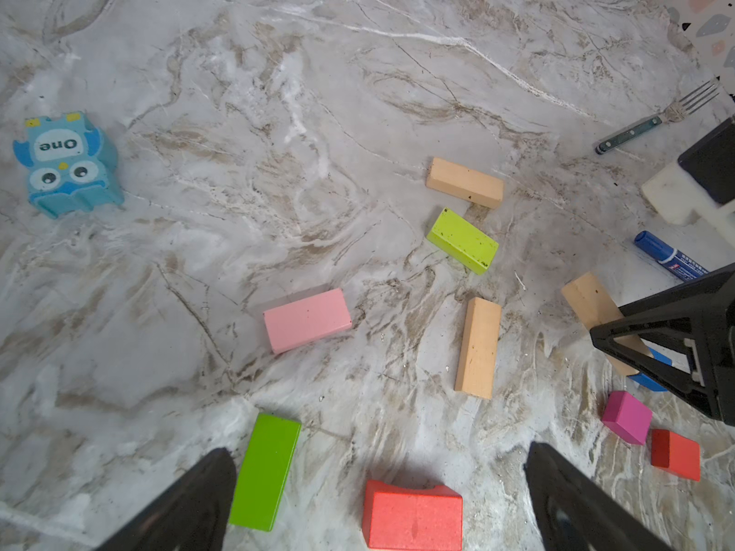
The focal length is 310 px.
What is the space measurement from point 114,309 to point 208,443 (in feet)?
0.37

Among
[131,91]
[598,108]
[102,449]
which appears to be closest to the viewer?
[102,449]

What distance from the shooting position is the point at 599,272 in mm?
308

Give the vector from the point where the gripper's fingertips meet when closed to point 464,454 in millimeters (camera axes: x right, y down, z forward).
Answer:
(72, 75, 141)

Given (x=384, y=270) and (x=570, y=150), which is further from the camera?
(x=570, y=150)

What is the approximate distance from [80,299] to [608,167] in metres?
0.52

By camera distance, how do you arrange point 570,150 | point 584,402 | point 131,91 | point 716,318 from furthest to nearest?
point 570,150 → point 131,91 → point 584,402 → point 716,318

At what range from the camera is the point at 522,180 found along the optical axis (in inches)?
13.05

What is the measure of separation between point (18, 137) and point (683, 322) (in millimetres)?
484

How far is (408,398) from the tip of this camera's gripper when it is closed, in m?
0.16

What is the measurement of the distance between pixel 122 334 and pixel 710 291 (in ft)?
1.25

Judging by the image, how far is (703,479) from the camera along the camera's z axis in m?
0.25

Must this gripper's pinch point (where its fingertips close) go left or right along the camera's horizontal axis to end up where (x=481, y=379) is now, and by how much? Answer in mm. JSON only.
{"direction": "right", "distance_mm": 87}

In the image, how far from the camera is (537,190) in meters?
0.33

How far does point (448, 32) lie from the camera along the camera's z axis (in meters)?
0.39

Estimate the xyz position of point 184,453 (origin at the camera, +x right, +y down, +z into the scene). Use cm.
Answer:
(-12.1, 11.1, 20.8)

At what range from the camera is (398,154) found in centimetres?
31.7

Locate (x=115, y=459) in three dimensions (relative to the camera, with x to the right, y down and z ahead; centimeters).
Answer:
(-16.0, 11.0, 20.2)

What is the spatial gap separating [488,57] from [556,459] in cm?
43.7

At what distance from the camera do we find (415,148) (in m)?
0.32

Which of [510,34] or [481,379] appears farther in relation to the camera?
[510,34]

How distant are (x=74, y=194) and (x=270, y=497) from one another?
0.24m

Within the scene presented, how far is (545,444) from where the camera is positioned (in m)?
0.08

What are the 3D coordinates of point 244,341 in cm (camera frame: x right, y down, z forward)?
(-9.2, 4.7, 23.6)

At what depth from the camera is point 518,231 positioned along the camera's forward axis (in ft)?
1.01

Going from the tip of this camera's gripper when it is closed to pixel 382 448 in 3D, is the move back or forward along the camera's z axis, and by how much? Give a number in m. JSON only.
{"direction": "forward", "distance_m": 0.134}

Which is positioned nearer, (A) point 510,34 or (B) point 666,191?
(B) point 666,191
